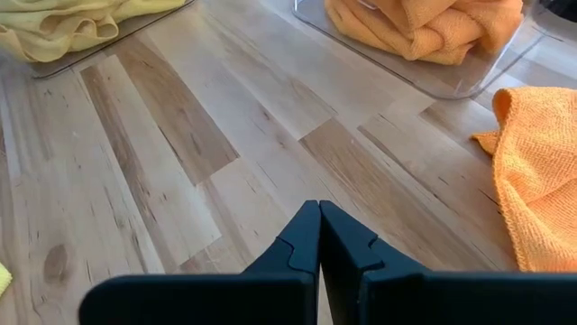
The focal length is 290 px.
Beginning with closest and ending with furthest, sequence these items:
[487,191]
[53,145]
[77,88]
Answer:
[487,191] < [53,145] < [77,88]

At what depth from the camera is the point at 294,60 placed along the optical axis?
11.62 inches

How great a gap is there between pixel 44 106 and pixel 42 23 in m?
0.09

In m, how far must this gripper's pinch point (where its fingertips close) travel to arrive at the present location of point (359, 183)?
0.11

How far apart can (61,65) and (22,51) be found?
35 millimetres

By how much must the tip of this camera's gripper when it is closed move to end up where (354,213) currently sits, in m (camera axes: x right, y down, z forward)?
(0.032, 0.015, 0.091)

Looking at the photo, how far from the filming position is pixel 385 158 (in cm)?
22.0

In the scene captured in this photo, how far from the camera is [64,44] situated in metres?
0.34

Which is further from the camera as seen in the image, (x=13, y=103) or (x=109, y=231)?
(x=13, y=103)

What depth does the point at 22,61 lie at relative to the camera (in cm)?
36.0

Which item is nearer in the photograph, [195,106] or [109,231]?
[109,231]

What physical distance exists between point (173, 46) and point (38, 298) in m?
0.27

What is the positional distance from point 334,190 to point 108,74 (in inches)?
11.34

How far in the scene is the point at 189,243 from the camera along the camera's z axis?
0.20 m

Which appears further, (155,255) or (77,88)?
(77,88)

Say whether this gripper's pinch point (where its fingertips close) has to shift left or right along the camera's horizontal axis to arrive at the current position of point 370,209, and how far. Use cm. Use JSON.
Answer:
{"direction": "right", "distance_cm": 4.2}

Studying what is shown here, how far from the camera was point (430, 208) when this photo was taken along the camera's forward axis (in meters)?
0.20

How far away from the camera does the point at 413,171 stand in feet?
0.69

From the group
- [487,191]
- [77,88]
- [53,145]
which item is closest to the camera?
[487,191]

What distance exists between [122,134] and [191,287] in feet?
0.93

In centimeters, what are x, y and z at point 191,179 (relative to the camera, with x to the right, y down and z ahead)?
(-8.1, 1.2, 23.4)

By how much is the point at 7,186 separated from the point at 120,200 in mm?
117

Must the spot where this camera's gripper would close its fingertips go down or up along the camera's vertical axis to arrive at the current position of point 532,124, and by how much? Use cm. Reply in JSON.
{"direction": "up", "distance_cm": 4.1}

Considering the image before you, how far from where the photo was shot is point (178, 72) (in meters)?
0.31

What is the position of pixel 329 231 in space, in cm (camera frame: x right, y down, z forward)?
(1.0, 1.9, 8.3)

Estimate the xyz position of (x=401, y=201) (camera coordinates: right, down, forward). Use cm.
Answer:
(7.4, 2.6, 20.0)

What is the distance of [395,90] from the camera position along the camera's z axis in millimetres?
255
